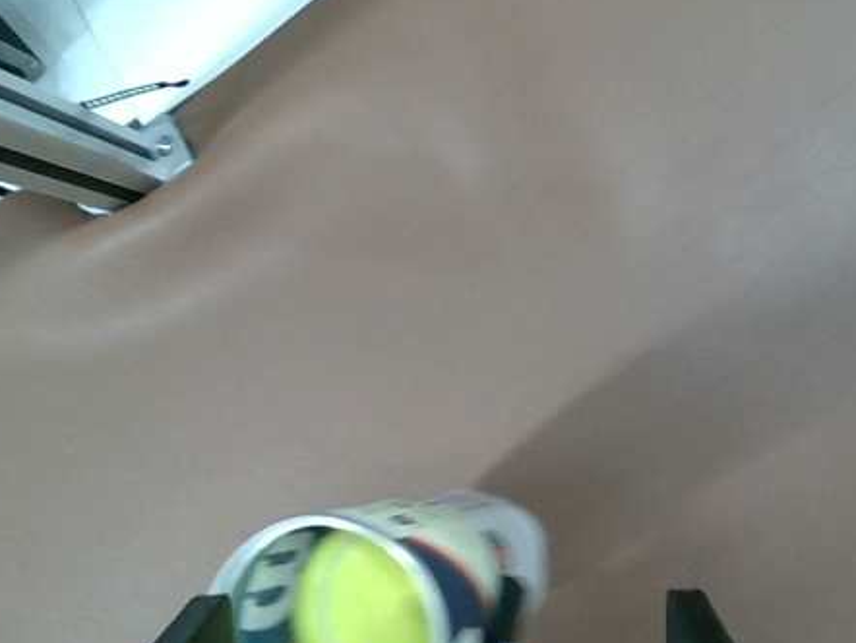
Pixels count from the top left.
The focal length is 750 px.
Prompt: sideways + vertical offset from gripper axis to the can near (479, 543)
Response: 0.4 centimeters to the right, 3.2 centimeters down

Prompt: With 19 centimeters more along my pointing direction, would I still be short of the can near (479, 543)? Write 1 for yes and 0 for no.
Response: 0

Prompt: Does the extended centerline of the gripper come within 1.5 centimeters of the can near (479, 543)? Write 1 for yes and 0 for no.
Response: 0

